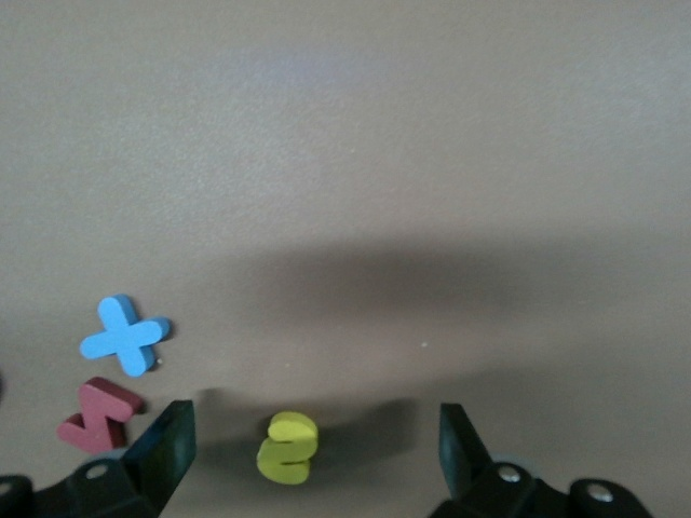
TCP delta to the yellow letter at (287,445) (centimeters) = 1.1 to the left, 0.6 down and 1.2 back
